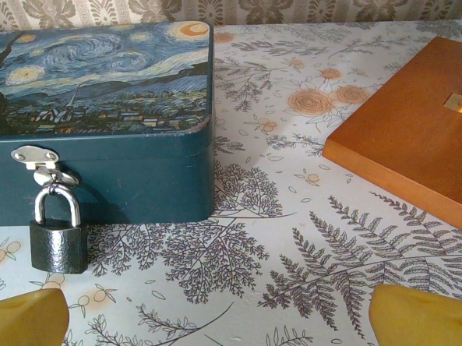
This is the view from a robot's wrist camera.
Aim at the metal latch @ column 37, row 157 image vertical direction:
up
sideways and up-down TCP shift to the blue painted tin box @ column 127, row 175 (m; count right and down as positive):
[-0.047, -0.009]
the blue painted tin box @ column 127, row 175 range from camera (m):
0.162
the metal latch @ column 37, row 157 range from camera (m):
0.148
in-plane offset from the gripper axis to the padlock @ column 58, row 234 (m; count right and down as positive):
[-0.086, 0.022]
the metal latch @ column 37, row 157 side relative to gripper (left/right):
left
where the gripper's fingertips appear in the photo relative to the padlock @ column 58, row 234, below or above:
below
